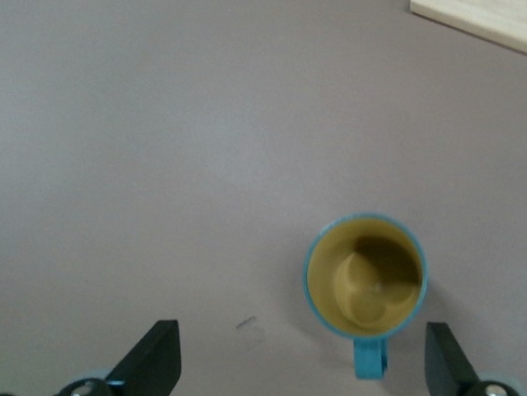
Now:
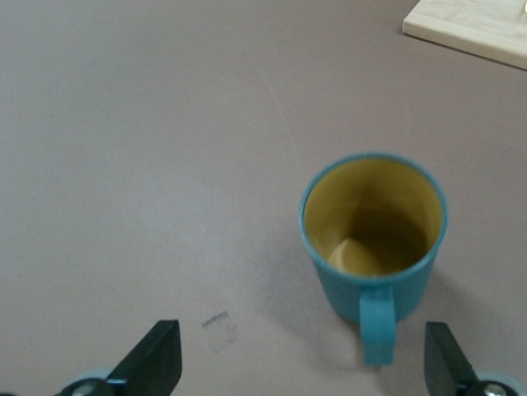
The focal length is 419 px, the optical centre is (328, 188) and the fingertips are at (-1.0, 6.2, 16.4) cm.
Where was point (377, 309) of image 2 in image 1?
[367, 355]
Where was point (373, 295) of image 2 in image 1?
[364, 346]
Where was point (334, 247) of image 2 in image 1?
[340, 265]
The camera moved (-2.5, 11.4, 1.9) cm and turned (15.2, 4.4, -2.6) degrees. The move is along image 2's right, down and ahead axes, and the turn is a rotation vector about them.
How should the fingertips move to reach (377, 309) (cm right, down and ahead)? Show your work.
In image 1: (367, 355)
Lens distortion: small
Without the rotation = (367, 355) rotated by (-15.2, -4.4, 2.6) degrees = (327, 503)
Shift in y = 503 − 309 = 194 px
Pixels from centre = 503 − 188 = 315 px
Depth = (focal length × move down − pixels from centre × move ahead) / shift = (419 × 11.4 − 315 × 1.9) / 194 = (4776.6 − 598.5) / 194 = 4178.1 / 194 = 21.5 cm
Right of the camera = (x − centre x) × depth / focal length = (377 − 328) × 21.5 / 419 = 2.5 cm
Down from the camera = (y − centre y) × depth / focal length = (309 − 188) × 21.5 / 419 = 6.2 cm
Offset = (right, down, depth) − fingertips = (2.5, 6.2, 21.5) − (-1.0, 6.2, 16.4) = (3.5, 0.0, 5.1) cm
Between the fingers? no
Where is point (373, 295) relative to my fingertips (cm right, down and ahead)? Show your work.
In image 1: (364, 346)
Lens distortion: small
Without the rotation = (364, 346) rotated by (-15.2, -4.4, 2.6) degrees = (324, 491)
Shift in y = 491 − 295 = 196 px
Pixels from centre = 491 − 188 = 303 px
Depth = (focal length × move down − pixels from centre × move ahead) / shift = (419 × 11.4 − 303 × 1.9) / 196 = (4776.6 − 575.7) / 196 = 4200.9 / 196 = 21.4 cm
Right of the camera = (x − centre x) × depth / focal length = (373 − 328) × 21.4 / 419 = 2.3 cm
Down from the camera = (y − centre y) × depth / focal length = (295 − 188) × 21.4 / 419 = 5.5 cm
Offset = (right, down, depth) − fingertips = (2.3, 5.5, 21.4) − (-1.0, 6.2, 16.4) = (3.3, -0.7, 5.0) cm
Between the fingers? no
